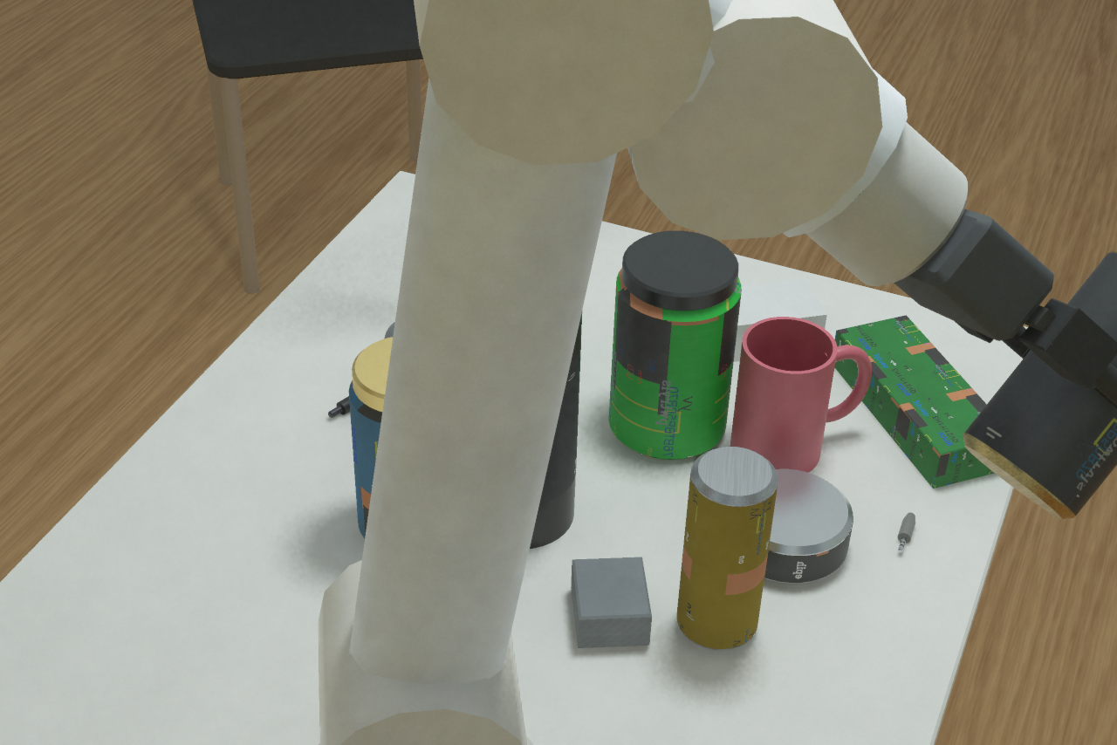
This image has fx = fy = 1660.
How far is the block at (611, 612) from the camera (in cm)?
109.4
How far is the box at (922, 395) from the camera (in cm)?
128.1
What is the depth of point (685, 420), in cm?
118.3
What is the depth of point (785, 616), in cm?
109.3
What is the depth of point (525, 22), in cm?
59.0
